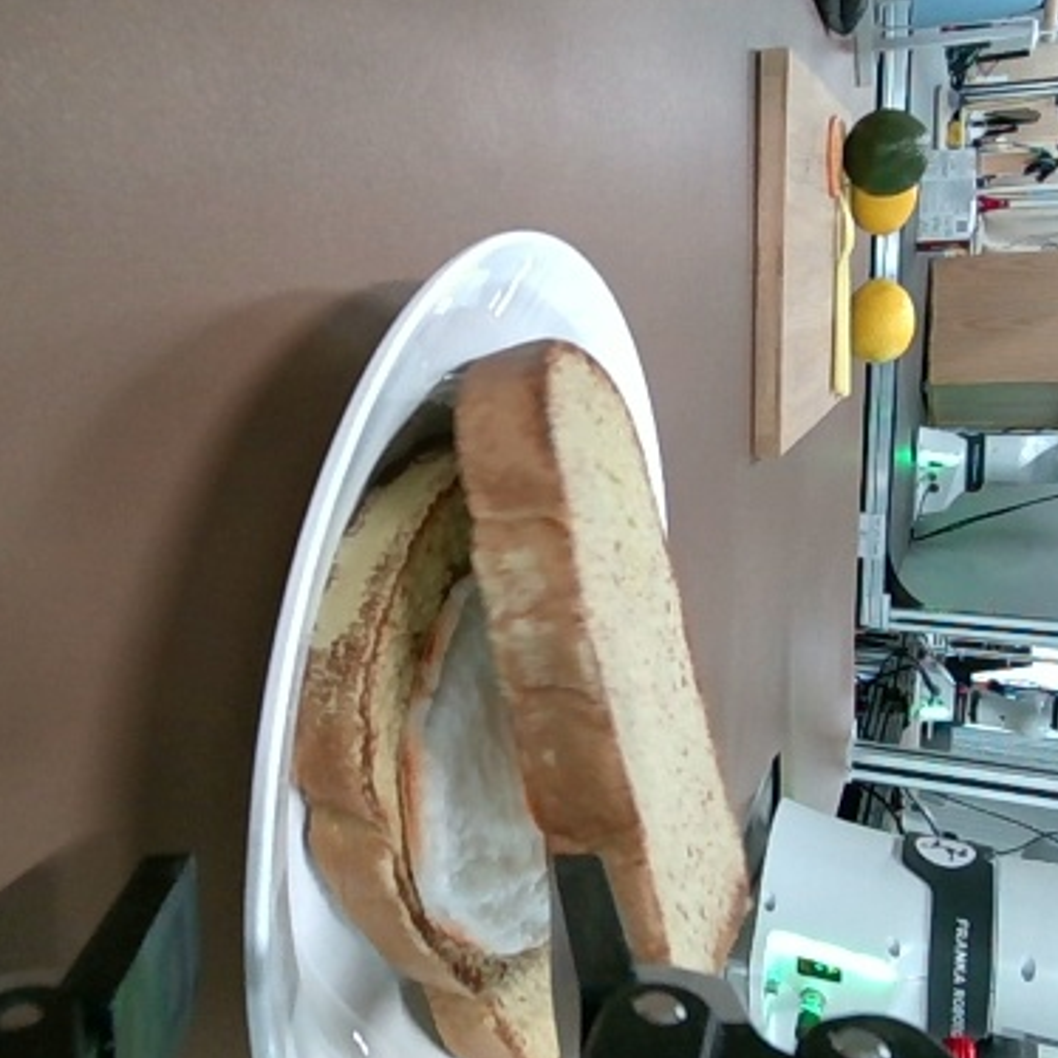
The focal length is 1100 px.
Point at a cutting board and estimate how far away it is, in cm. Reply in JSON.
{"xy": [793, 213], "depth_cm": 67.3}
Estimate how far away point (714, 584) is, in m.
0.58
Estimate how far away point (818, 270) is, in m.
0.78
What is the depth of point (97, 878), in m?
0.17
